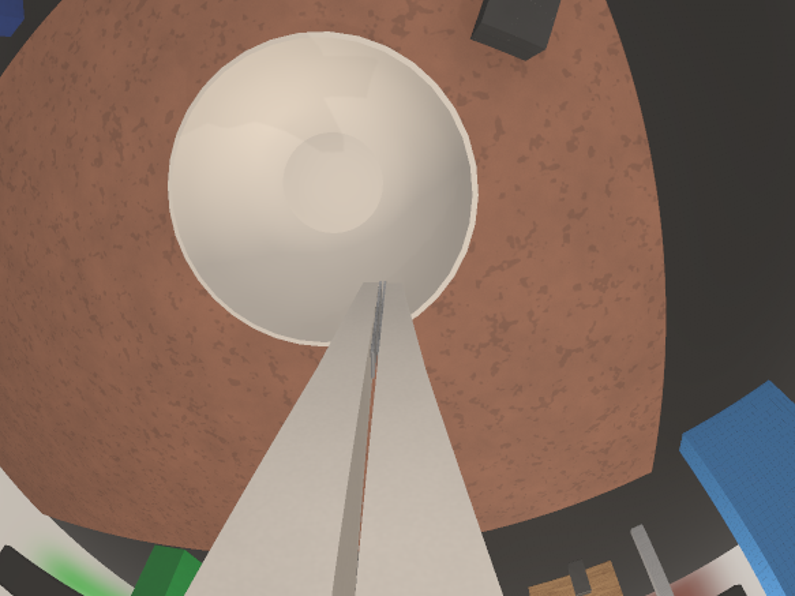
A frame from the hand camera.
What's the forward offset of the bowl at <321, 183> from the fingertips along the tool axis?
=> 5.2 inches
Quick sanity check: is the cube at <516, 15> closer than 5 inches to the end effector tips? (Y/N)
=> N
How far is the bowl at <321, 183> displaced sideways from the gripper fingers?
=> Left by 1.8 inches
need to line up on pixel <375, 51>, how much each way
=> Left by 0.2 inches; up by 3.7 inches
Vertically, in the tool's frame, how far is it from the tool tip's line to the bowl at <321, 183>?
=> Up by 0.8 inches
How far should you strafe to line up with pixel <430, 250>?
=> Right by 0.9 inches
